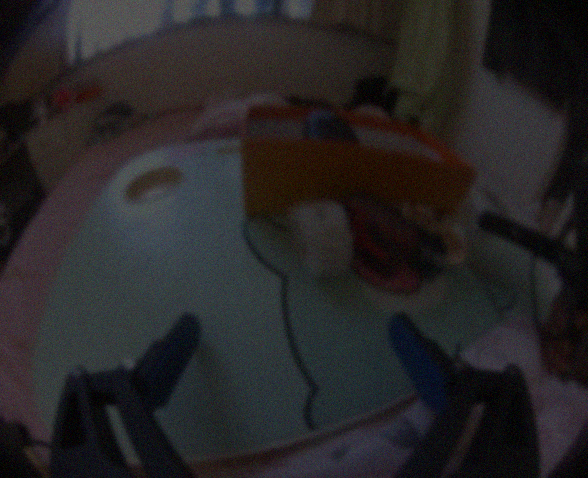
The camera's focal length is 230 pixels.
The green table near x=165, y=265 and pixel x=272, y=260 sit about 9 cm from each other.
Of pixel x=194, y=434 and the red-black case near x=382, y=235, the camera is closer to pixel x=194, y=434.
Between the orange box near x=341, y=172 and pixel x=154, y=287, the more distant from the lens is the orange box near x=341, y=172.
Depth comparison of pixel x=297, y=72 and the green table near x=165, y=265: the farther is pixel x=297, y=72.
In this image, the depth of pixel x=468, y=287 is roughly 17 cm.
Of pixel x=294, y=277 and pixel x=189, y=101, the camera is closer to pixel x=294, y=277.
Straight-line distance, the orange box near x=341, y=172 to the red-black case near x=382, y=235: 7 cm.
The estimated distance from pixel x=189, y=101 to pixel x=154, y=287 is 139 cm.
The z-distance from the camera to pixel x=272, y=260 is 17 cm.
